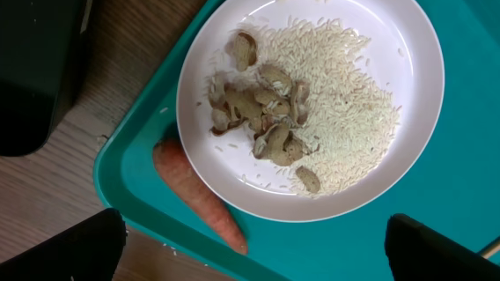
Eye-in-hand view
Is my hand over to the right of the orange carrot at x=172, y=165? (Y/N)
Y
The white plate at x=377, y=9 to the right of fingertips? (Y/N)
Y
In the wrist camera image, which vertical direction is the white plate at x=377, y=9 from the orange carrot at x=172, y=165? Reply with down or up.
up
